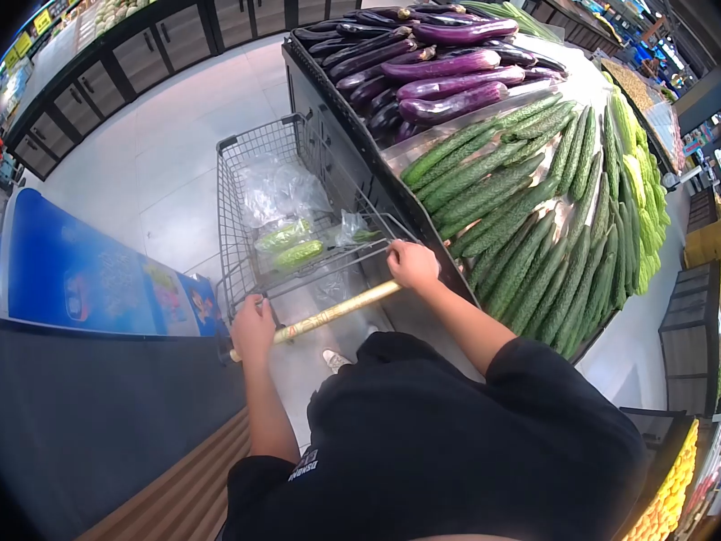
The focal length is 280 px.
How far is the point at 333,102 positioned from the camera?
747 millimetres

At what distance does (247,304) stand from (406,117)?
0.543 meters

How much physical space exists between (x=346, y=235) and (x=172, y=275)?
0.726 meters

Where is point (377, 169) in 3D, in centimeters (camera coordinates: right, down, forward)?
(4.4, -27.3, 71.0)

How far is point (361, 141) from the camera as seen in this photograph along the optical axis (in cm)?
72.1

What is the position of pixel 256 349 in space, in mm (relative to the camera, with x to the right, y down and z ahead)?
(-185, 138, 449)

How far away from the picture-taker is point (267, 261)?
1.014 m

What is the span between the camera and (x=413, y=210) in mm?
684

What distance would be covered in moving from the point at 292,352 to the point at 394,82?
3.931ft

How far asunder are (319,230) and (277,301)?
0.514 metres

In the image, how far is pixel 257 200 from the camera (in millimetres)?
1018

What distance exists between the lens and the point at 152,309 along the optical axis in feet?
2.197

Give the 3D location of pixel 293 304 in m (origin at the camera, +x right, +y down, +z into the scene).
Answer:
(-0.344, 0.175, 1.389)

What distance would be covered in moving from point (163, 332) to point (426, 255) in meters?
0.794

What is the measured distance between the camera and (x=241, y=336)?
1.516 feet

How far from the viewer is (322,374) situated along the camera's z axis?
1.251 m

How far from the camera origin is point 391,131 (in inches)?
25.99
